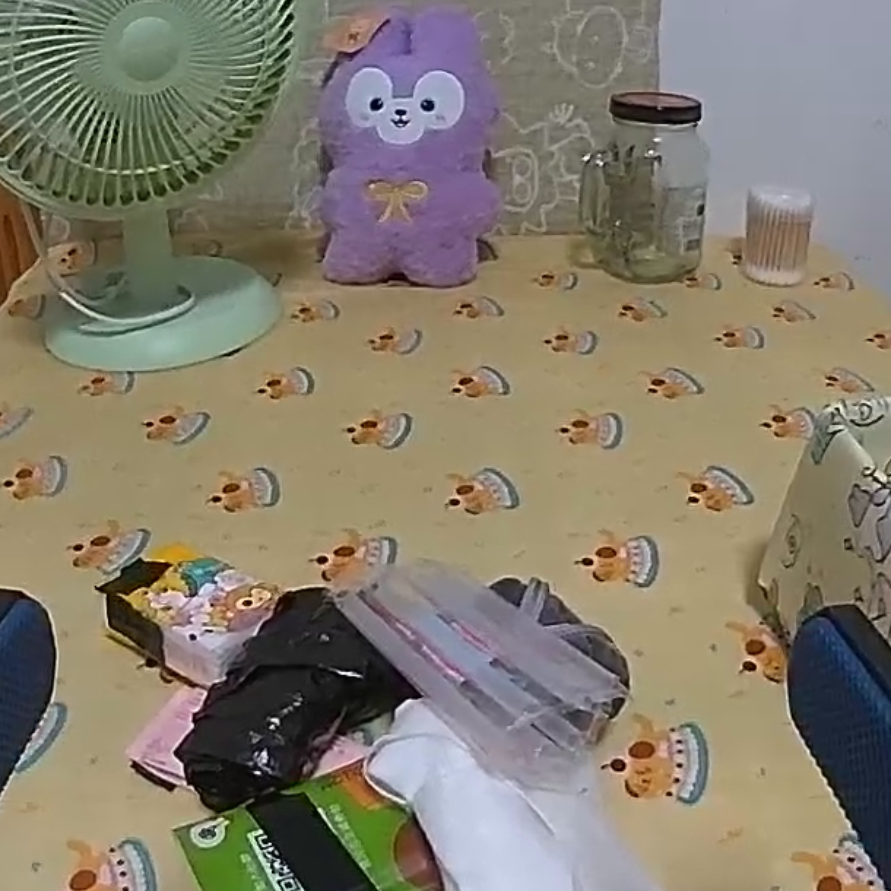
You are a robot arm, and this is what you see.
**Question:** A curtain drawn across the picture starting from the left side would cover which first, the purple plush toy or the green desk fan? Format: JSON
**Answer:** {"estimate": "the green desk fan"}

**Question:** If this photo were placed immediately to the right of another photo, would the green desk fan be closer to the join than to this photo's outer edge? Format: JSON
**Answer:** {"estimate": "yes"}

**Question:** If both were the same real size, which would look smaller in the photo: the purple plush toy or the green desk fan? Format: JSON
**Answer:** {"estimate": "the purple plush toy"}

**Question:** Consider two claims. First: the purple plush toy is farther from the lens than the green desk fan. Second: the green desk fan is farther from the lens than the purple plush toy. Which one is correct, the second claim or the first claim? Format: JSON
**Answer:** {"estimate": "the first claim"}

